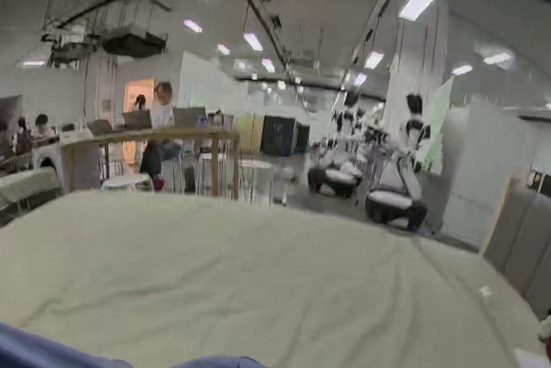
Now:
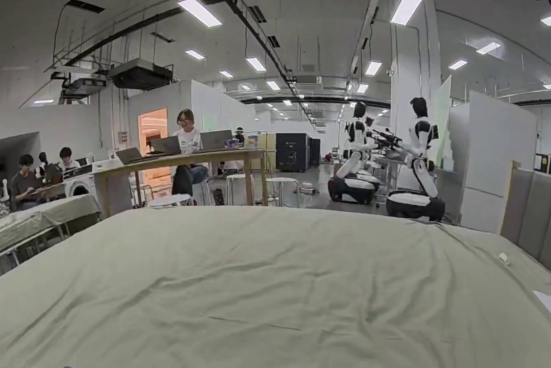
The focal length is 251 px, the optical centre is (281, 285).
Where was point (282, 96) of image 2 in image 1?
[277, 78]
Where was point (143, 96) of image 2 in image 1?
[133, 64]
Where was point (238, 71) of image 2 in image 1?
[235, 48]
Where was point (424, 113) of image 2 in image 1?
[418, 111]
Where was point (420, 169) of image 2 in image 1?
[405, 169]
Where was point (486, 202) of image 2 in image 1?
[472, 214]
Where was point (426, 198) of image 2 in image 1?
[408, 200]
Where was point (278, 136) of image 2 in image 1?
[266, 118]
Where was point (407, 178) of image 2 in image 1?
[391, 176]
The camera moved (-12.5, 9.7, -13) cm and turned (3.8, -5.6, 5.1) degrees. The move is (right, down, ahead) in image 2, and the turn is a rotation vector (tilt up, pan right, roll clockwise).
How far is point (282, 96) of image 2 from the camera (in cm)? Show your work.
Match in image 1: (277, 78)
Lens distortion: too large to triangulate
Depth by eye ≈ 687.9 cm
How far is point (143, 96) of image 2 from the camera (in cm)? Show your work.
Match in image 1: (133, 64)
Lens distortion: too large to triangulate
Depth by eye ≈ 522.3 cm
